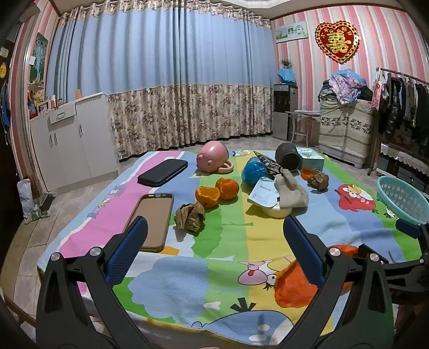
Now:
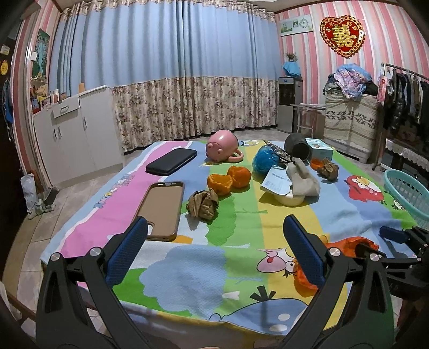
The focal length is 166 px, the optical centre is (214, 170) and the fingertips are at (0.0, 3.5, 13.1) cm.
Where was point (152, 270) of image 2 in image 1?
[139, 279]
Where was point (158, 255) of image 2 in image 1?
[146, 266]
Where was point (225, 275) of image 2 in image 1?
[207, 286]
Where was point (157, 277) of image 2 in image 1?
[145, 286]
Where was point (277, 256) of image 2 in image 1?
[258, 270]
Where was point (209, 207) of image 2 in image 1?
[195, 220]
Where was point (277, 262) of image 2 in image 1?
[258, 275]
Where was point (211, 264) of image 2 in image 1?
[195, 275]
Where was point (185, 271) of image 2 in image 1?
[170, 282]
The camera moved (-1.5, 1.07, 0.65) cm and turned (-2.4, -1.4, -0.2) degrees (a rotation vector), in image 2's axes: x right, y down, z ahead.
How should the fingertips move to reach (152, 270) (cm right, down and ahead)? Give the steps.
Match in image 1: (139, 279)
Lens distortion: too large to triangulate
Estimated depth: about 15.2 cm
Right of the camera: about -7.0 cm
Down from the camera: about 11.2 cm
Offset = (right, down, depth) - fingertips = (-7.0, 11.2, 15.2) - (0.0, 3.5, 13.1) = (-7.0, 7.7, 2.1) cm
Would closing now pinch that exact spot? no
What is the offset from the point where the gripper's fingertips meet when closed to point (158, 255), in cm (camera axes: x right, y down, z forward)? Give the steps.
Match in image 1: (146, 266)
Lens distortion: too large to triangulate
Estimated depth: about 16.7 cm
Right of the camera: about -6.5 cm
Down from the camera: about 9.8 cm
Offset = (right, down, depth) - fingertips = (-6.5, 9.8, 16.7) - (0.0, 3.5, 13.1) = (-6.5, 6.3, 3.6) cm
Would closing now pinch that exact spot? no
